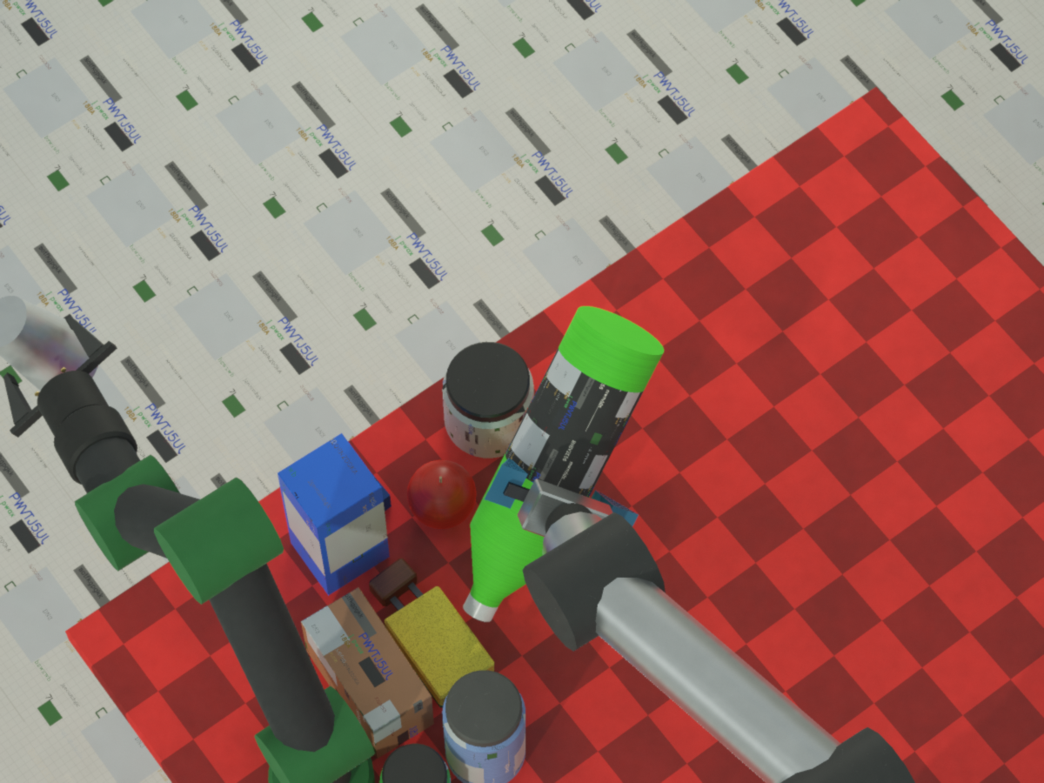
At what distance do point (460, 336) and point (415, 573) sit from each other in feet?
2.84

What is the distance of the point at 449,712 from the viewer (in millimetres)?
2561

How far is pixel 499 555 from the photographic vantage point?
2649 millimetres

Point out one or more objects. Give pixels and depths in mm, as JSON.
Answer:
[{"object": "box", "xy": [368, 671], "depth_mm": 2633}, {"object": "charger", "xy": [394, 584], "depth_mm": 2730}]

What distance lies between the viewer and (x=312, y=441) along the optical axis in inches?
138.04

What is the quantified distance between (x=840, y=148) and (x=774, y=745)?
0.84 m

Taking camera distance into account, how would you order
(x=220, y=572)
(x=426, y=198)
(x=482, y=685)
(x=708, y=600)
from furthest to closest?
(x=426, y=198)
(x=708, y=600)
(x=482, y=685)
(x=220, y=572)

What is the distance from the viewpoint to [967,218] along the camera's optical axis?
9.599 ft

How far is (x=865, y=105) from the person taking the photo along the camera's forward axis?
2.98 metres

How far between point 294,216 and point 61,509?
48.5 cm

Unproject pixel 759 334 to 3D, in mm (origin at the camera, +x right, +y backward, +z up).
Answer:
(238, -2870, 57)

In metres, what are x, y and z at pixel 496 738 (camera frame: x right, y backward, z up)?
(-0.023, -2.551, -0.309)

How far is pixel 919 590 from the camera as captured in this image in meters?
2.75

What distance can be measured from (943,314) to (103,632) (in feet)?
2.92

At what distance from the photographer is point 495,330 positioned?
357.1cm

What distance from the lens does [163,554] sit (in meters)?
2.45

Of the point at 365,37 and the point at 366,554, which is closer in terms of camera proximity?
the point at 366,554

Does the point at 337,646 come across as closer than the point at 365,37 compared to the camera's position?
Yes
